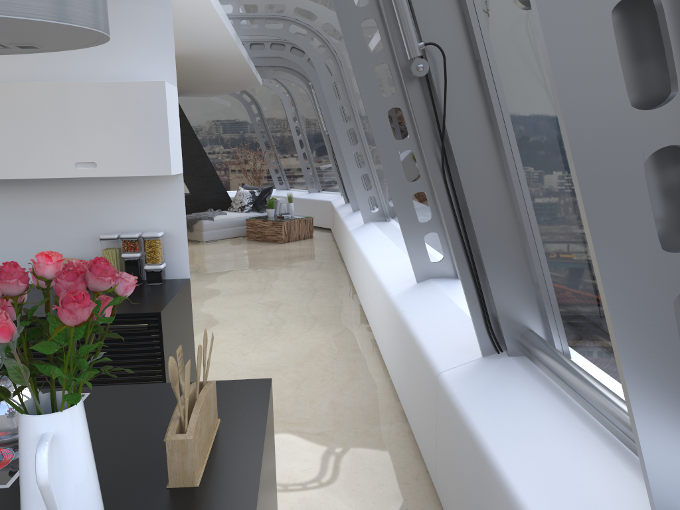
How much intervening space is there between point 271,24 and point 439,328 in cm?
568

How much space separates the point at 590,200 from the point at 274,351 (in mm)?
3989

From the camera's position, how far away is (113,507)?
1.32 metres

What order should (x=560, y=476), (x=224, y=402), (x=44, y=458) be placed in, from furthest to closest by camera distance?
(x=224, y=402) → (x=560, y=476) → (x=44, y=458)

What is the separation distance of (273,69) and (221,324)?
586 centimetres

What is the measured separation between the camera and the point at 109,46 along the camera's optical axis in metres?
3.49

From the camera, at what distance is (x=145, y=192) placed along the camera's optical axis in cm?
365

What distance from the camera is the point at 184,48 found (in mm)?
7159

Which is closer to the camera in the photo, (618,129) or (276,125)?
(618,129)

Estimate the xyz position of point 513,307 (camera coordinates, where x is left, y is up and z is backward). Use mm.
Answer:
(-748, -227, -2536)

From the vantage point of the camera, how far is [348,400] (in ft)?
12.8

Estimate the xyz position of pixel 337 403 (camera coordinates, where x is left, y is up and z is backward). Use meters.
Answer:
(0.02, -0.98, -3.87)

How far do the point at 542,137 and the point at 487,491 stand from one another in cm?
121

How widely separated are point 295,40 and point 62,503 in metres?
6.73

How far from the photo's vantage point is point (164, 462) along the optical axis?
1511mm

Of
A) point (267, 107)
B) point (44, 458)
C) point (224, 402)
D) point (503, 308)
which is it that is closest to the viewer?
point (44, 458)

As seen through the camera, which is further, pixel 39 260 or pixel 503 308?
pixel 503 308

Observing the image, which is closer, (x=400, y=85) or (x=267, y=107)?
(x=400, y=85)

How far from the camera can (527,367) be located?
8.01ft

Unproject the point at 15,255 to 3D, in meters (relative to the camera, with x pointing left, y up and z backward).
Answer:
(2.02, 0.00, -3.66)

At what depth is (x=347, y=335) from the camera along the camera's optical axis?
5310 millimetres

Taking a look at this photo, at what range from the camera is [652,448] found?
127 cm

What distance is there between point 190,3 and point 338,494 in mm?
4152
